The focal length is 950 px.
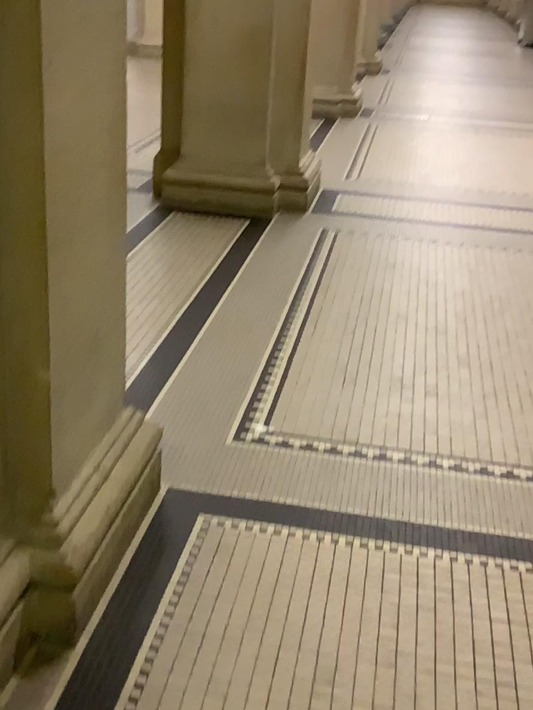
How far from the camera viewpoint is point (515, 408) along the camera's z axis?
3.45 metres

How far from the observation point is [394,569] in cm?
252

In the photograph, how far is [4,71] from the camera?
5.84ft

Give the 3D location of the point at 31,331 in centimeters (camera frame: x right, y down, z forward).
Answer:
(-49, -5, 201)

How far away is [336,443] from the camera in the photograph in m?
3.13

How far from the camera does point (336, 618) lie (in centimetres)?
232

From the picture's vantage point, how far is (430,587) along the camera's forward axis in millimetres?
2455

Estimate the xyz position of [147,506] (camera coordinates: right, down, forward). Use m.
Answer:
(-0.33, 0.43, 2.71)

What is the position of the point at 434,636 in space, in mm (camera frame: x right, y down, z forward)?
(398, 663, 2281)

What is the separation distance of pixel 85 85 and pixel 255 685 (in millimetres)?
1352

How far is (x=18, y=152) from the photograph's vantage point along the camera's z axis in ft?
6.06

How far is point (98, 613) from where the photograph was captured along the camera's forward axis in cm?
227

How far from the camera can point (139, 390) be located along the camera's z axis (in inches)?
134

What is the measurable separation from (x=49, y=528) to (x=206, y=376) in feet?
4.65

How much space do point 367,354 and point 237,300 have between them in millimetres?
751
